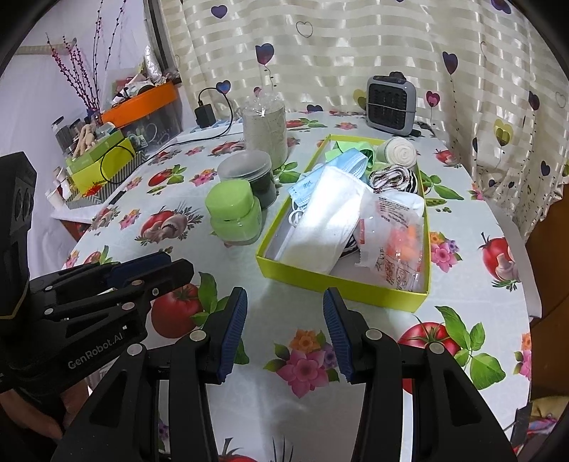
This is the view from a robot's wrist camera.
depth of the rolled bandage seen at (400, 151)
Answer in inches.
9
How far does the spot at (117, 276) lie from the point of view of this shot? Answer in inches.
5
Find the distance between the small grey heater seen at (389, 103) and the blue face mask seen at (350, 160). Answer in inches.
13
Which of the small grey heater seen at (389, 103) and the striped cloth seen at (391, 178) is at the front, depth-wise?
striped cloth
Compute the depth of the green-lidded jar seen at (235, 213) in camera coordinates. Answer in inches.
8
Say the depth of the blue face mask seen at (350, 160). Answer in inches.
8
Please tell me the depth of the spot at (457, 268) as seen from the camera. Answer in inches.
7
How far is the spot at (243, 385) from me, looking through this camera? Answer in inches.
6
